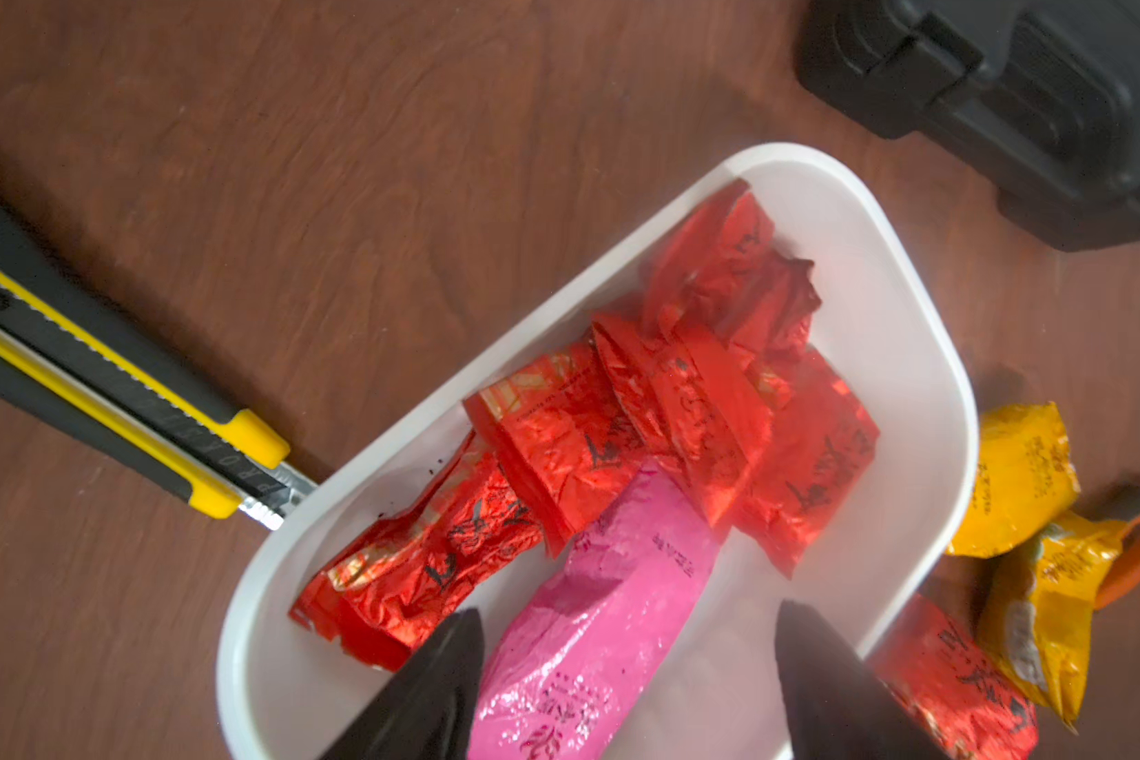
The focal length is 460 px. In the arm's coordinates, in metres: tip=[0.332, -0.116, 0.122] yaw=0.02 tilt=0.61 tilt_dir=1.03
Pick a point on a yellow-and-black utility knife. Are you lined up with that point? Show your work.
Yellow-and-black utility knife: pixel (154, 433)
Where the gripper would land if lowered vertically: (568, 523)
Error right in the image ~ -0.126 m
Error up in the image ~ 0.031 m
Image right, in the arm's axes = (cos(yaw), sin(yaw)) = (cos(0.02), sin(0.02)) = (1.000, 0.020)
Image up, in the arm's axes = (-sin(yaw), cos(yaw)) = (-0.020, 1.000)
Move = error right * image right + error up * image up = -0.126 * (1.000, 0.020) + 0.031 * (-0.020, 1.000) = (-0.127, 0.028) m
New position = tip + move = (0.332, -0.116) + (-0.127, 0.028) = (0.205, -0.088) m
Distance to move = sqrt((-0.127)**2 + 0.028**2) = 0.130 m
Lined up (within 0.02 m)? 0.130 >= 0.02, so no
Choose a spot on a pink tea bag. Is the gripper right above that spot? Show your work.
Pink tea bag: pixel (581, 651)
Where the gripper would land if lowered vertically: (568, 523)
Error right in the image ~ 0.006 m
Error up in the image ~ -0.044 m
Image right, in the arm's axes = (cos(yaw), sin(yaw)) = (cos(0.02), sin(0.02)) = (1.000, 0.020)
Image up, in the arm's axes = (-sin(yaw), cos(yaw)) = (-0.020, 1.000)
Move = error right * image right + error up * image up = 0.006 * (1.000, 0.020) + (-0.044) * (-0.020, 1.000) = (0.007, -0.044) m
New position = tip + move = (0.332, -0.116) + (0.007, -0.044) = (0.339, -0.160) m
Distance to move = sqrt(0.007**2 + (-0.044)**2) = 0.045 m
Lined up (within 0.02 m)? 0.045 >= 0.02, so no
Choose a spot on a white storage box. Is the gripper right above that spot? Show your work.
White storage box: pixel (292, 688)
Where the gripper would land if lowered vertically: (568, 523)
Error right in the image ~ -0.078 m
Error up in the image ~ -0.034 m
Image right, in the arm's axes = (cos(yaw), sin(yaw)) = (cos(0.02), sin(0.02)) = (1.000, 0.020)
Image up, in the arm's axes = (-sin(yaw), cos(yaw)) = (-0.020, 1.000)
Move = error right * image right + error up * image up = -0.078 * (1.000, 0.020) + (-0.034) * (-0.020, 1.000) = (-0.077, -0.036) m
New position = tip + move = (0.332, -0.116) + (-0.077, -0.036) = (0.255, -0.152) m
Distance to move = sqrt((-0.077)**2 + (-0.036)**2) = 0.085 m
Lined up (within 0.02 m)? 0.085 >= 0.02, so no
